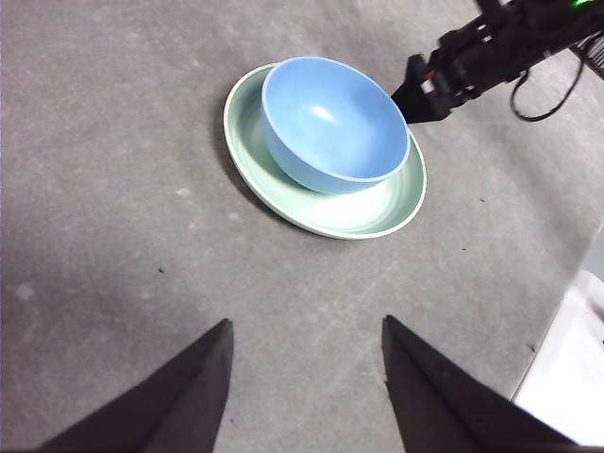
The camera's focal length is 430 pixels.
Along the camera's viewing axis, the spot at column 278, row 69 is 36.3 cm out.
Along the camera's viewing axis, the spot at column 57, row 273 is 27.3 cm out.
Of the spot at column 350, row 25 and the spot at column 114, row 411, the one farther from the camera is the spot at column 350, row 25.
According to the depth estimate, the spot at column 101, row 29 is 39.1 cm from the camera.
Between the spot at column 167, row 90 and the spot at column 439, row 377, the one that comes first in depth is the spot at column 439, row 377.
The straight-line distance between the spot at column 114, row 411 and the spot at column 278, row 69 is 33.1 cm.
